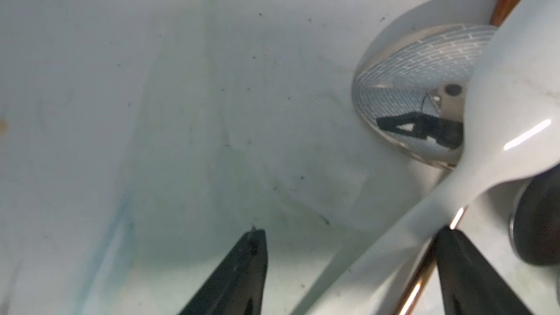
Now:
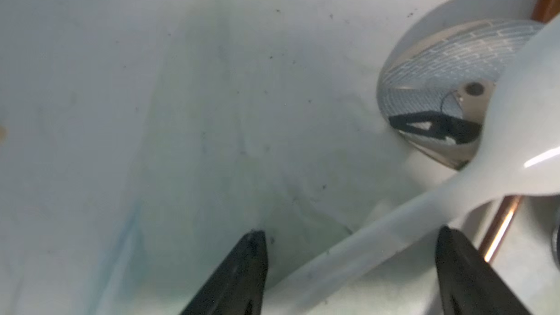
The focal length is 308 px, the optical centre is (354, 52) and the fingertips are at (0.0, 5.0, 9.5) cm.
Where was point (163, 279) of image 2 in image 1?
[152, 263]
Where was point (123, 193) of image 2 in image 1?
[115, 183]
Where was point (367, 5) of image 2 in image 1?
[342, 10]
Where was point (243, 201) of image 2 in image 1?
[227, 191]
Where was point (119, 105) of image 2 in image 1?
[112, 100]
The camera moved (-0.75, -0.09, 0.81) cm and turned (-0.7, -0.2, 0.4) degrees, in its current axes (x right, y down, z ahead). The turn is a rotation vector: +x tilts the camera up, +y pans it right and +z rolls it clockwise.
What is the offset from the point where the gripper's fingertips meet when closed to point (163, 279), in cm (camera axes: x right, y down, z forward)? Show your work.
In image 1: (152, 263)
Lens distortion: small
With the camera's turn undone = (152, 263) rotated by (0.7, 0.2, -0.4) degrees = (157, 258)
Parallax in y = 258 - 279 = -21 px
Pixels from centre = 258 - 52 = 206 px
Depth = (focal length * move down - pixels from centre * move ahead) / parallax = (308 * (-0.09) - 206 * 0.81) / (-21) = (-27.72 - 166.86) / (-21) = -194.58 / (-21) = 9.3 cm
Right of the camera ~ -5.8 cm
Down from the camera ~ 6.4 cm
Offset = (right, down, depth) - fingertips = (-5.8, 6.4, 9.3) - (0.0, 5.0, 9.5) = (-5.8, 1.4, -0.2) cm
Between the fingers? no
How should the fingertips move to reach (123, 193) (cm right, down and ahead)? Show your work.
In image 1: (115, 183)
Lens distortion: small
With the camera's turn undone = (115, 183) rotated by (0.7, 0.2, -0.4) degrees = (119, 180)
Parallax in y = 180 - 193 = -13 px
Pixels from centre = 180 - 52 = 128 px
Depth = (focal length * move down - pixels from centre * move ahead) / parallax = (308 * (-0.09) - 128 * 0.81) / (-13) = (-27.72 - 103.68) / (-13) = -131.4 / (-13) = 10.1 cm
Right of the camera ~ -7.6 cm
Down from the camera ~ 4.4 cm
Offset = (right, down, depth) - fingertips = (-7.6, 4.4, 10.1) - (0.0, 5.0, 9.5) = (-7.6, -0.6, 0.6) cm
Between the fingers? no
